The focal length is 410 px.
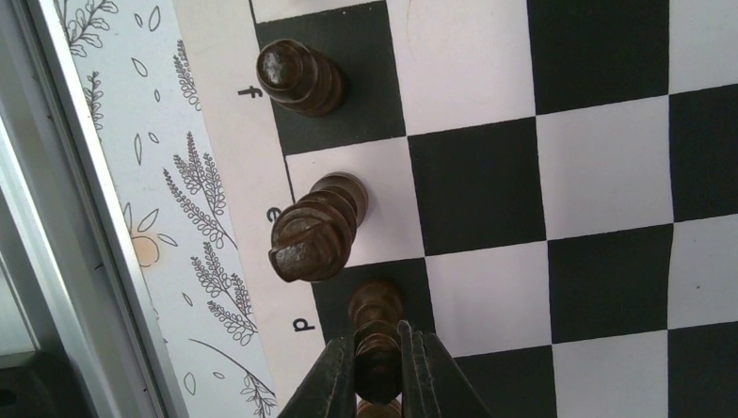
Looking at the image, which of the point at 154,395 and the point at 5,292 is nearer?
the point at 5,292

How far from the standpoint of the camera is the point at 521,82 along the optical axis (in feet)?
0.369

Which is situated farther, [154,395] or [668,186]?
[154,395]

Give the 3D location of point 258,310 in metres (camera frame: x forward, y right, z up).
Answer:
(0.133, -0.036, -0.033)

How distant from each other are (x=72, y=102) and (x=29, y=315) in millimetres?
73

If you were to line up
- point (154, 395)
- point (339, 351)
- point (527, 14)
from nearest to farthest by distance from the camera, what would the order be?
point (339, 351) → point (527, 14) → point (154, 395)

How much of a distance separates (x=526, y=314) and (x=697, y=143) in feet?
0.230

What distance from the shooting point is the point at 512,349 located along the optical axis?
0.431 feet

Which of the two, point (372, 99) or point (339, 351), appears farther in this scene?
point (372, 99)

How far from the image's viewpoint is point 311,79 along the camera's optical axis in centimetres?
8.2

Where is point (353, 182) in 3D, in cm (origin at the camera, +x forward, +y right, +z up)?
(11.8, -0.4, 0.8)

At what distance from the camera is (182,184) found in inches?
4.96

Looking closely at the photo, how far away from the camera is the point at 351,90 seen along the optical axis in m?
0.116

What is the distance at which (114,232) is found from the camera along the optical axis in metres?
0.143

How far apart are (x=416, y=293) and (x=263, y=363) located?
0.194 feet

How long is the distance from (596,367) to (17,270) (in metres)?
0.194

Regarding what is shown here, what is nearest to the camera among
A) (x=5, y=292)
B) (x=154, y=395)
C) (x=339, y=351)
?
(x=339, y=351)

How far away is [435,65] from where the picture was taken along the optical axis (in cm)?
11.3

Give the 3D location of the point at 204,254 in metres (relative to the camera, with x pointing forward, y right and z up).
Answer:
(0.131, -0.053, -0.015)

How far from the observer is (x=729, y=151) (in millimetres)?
113

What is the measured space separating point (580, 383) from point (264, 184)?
0.123 metres

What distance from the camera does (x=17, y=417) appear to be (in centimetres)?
13.8

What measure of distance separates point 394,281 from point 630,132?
0.082m
